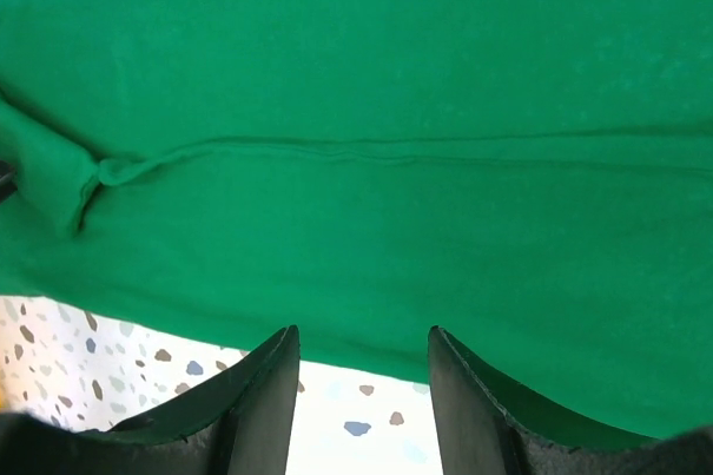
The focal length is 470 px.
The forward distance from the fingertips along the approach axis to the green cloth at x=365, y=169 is 111 mm.
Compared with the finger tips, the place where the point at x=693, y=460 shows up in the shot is lower.
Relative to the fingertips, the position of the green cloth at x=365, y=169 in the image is higher.
